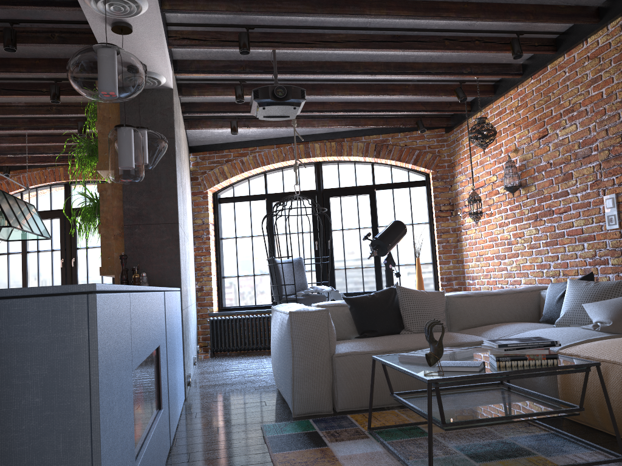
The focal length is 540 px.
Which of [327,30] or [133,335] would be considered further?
[327,30]

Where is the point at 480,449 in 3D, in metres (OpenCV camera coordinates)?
(0.77, 0.97, 2.45)

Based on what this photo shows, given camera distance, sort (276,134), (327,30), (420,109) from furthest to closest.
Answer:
(276,134)
(420,109)
(327,30)

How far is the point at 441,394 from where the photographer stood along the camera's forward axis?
278 centimetres

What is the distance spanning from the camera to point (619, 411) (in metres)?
2.44

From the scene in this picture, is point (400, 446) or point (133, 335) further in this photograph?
point (400, 446)

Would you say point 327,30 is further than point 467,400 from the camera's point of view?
Yes

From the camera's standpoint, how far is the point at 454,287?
6.59m

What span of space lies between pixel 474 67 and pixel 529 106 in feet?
2.09

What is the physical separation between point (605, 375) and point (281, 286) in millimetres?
3267

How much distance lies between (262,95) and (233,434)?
7.88ft

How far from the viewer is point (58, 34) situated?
150 inches

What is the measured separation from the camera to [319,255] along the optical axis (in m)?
7.09

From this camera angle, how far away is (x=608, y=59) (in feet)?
13.1

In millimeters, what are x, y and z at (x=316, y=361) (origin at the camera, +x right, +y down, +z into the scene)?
(36, 775, 3325)

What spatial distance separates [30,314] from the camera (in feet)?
3.89

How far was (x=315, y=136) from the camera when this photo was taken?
6927 mm

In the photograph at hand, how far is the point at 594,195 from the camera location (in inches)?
165

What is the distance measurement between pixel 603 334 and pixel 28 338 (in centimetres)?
301

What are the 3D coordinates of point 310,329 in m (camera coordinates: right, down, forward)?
(-0.01, 0.57, 3.33)

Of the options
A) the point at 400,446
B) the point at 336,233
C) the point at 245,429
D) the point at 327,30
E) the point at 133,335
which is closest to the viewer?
the point at 133,335

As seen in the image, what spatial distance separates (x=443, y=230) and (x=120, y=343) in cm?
561

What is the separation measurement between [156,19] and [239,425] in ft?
8.03
